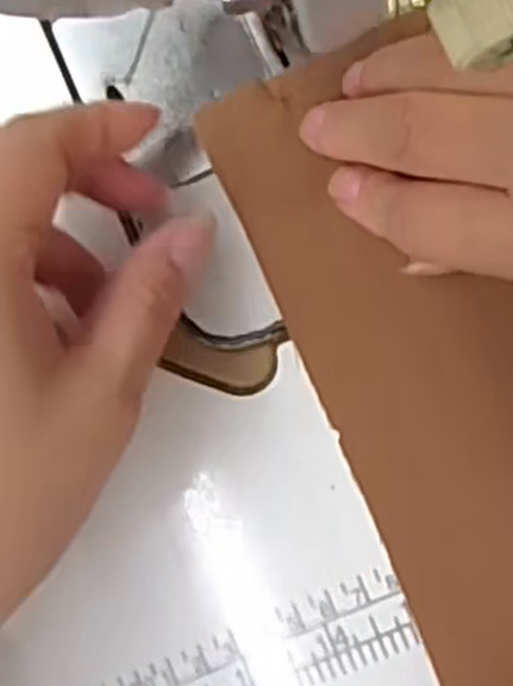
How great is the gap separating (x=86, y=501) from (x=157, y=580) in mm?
58

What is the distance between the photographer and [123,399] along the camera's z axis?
227mm

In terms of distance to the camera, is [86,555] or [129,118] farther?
[86,555]

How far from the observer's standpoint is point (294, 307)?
266 millimetres

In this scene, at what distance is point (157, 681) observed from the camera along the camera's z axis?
0.275 metres

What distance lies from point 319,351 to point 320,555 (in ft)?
0.190

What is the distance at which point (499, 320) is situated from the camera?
0.816ft

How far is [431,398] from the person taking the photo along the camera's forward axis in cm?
25.7

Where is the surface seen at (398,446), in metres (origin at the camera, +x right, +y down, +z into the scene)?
(0.041, 0.029, 0.260)

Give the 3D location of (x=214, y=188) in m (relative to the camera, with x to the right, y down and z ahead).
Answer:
(-0.013, -0.047, 0.272)

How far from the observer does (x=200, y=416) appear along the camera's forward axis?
273mm

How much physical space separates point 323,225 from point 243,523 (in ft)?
0.294

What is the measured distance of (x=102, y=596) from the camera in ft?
0.908

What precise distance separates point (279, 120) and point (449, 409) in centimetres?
9.8

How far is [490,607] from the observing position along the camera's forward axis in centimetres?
25.4

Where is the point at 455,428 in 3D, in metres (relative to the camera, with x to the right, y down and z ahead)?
(0.056, 0.024, 0.256)

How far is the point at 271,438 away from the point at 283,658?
0.201ft

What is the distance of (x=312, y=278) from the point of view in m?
0.264

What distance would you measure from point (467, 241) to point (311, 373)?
2.86 inches
